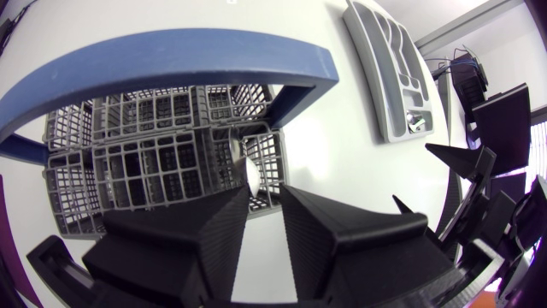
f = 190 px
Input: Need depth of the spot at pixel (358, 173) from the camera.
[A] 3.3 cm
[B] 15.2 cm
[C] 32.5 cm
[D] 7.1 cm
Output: C
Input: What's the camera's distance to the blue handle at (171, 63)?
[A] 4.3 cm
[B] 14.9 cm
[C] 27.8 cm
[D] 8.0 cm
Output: A
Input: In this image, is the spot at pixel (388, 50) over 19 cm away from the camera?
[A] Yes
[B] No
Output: A
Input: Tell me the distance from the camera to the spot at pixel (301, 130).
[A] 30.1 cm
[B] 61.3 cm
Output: A
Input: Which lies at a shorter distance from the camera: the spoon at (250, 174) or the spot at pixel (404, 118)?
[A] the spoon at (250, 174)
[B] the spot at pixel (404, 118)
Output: A
